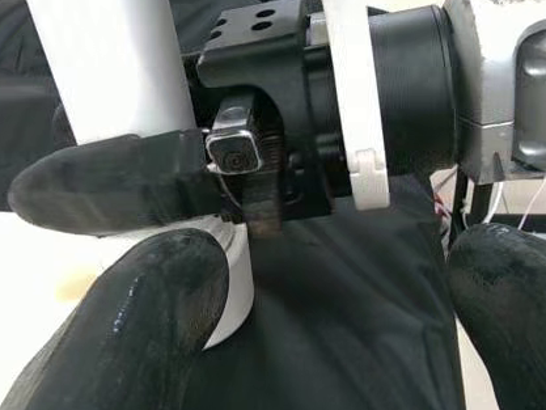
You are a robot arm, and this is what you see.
Operator: What depth would a depth sensor at the camera report for the spot at (92, 220)? Give it in millimetres. Tell me briefly.
Robot: Roughly 143 mm.
Operator: Looking at this photo, what's the depth of the spot at (516, 313)? Give it in millimetres. Tell me briefly.
Robot: 75 mm from the camera.
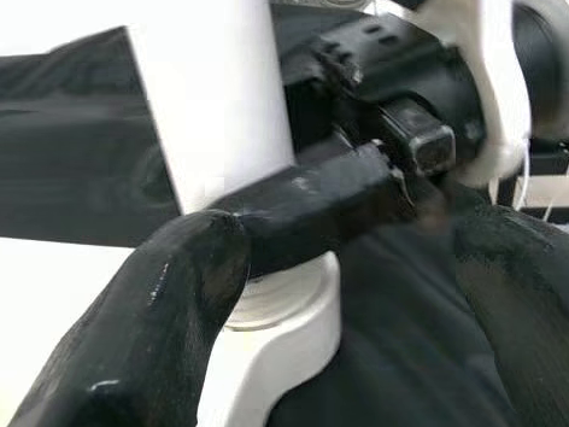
Operator: What depth would a depth sensor at the camera report for the spot at (416, 293)? Give it in millimetres. Tell me briefly.
Robot: Roughly 197 mm.
Operator: Looking at this photo, what's the depth of the spot at (286, 415)? Give it in millimetres. Tell me briefly.
Robot: 167 mm from the camera.
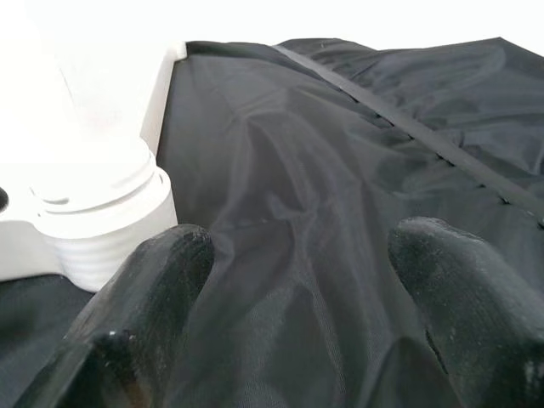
Operator: What depth would a depth sensor at the camera report for the spot at (113, 248)? Give it in millimetres. Tell me briefly.
Robot: Roughly 119 mm.
Operator: Looking at this photo, what's the depth of the spot at (48, 334)? Give it in millimetres. Tell me briefly.
Robot: 122 mm from the camera.
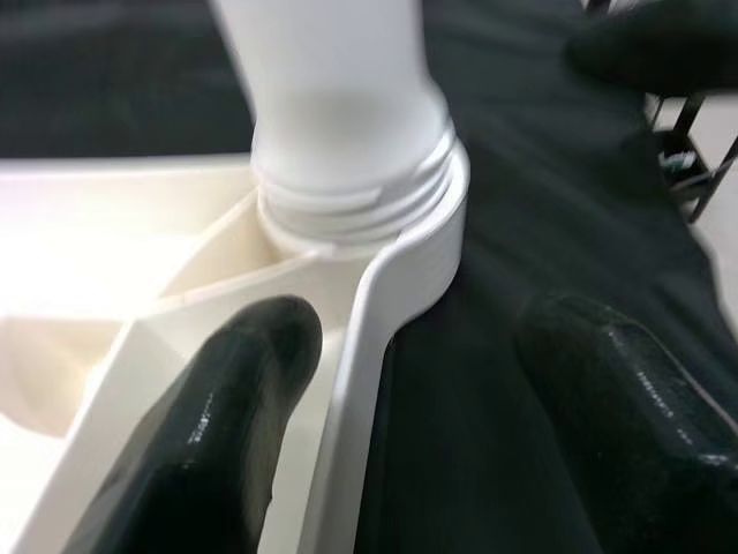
Operator: What depth would a depth sensor at the camera report for the spot at (588, 494)? Give it in millimetres. Tell me briefly.
Robot: Roughly 68 mm.
Operator: Looking at this photo, what's the depth of the spot at (604, 419)? Give it in millimetres. Tell me briefly.
Robot: 66 mm from the camera.
